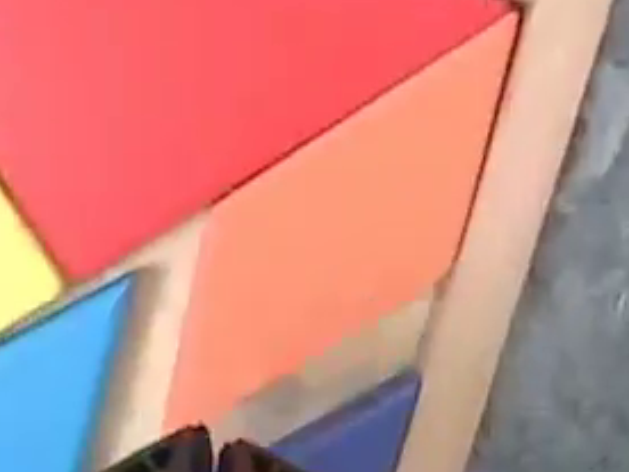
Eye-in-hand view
Q: what is distance of the blue triangle located at (30, 404) to the camera
A) 106 mm
B) 154 mm
A: B
Q: Give me the depth of the spot at pixel (60, 261).
A) 71 mm
B) 643 mm
C) 148 mm
D) 309 mm
A: C
Q: what is distance of the spot at pixel (625, 468) to the camera
A) 168 mm
B) 60 mm
C) 101 mm
A: A
Q: Which is nearer to the camera, would you say: the spot at pixel (525, 466) or the spot at pixel (119, 76)?
A) the spot at pixel (119, 76)
B) the spot at pixel (525, 466)
A: A
Q: what is distance of the tray located at (559, 142) to the camera
A) 243 mm
B) 151 mm
A: B
Q: how far apart the spot at pixel (370, 53) and the tray located at (559, 142)
A) 15 mm
B) 30 mm
A: B
